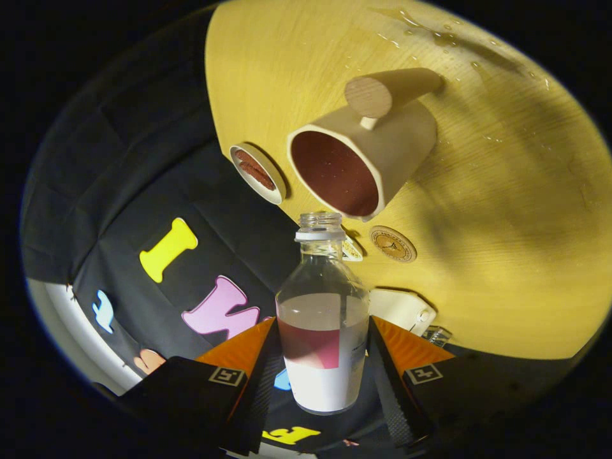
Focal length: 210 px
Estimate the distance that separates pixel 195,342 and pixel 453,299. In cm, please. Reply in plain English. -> Approximately 88.6 cm.
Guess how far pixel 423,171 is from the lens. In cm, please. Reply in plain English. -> Looks like 21.5 cm.
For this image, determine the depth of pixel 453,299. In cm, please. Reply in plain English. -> 34.4 cm, roughly.
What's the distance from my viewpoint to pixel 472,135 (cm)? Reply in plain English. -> Around 13.3 cm.
